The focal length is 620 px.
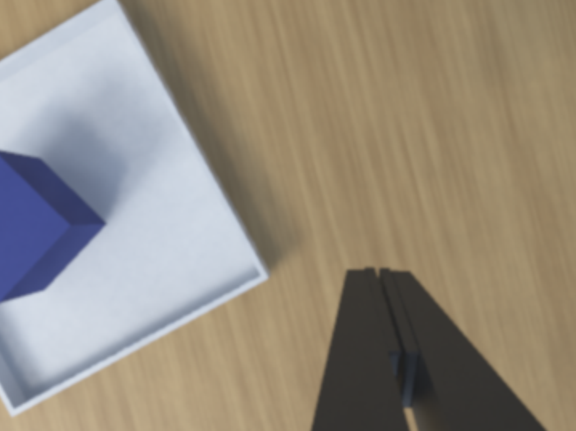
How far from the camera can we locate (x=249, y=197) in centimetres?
24.1

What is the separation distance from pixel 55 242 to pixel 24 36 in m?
0.093

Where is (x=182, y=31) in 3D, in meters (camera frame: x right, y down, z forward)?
(-0.041, -0.071, 0.242)

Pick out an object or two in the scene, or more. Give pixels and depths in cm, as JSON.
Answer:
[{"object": "tray", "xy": [114, 167], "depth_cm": 24.0}, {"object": "block", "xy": [13, 225], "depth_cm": 20.4}]

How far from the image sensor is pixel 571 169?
0.236 metres

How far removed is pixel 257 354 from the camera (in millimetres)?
241

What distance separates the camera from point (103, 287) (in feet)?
0.788

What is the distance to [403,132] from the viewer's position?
23.8cm

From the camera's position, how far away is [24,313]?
9.51 inches

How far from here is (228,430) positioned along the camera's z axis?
24.1cm

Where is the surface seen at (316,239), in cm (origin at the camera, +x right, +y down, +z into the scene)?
(1.1, 0.9, 24.0)

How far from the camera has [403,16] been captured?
0.781 feet
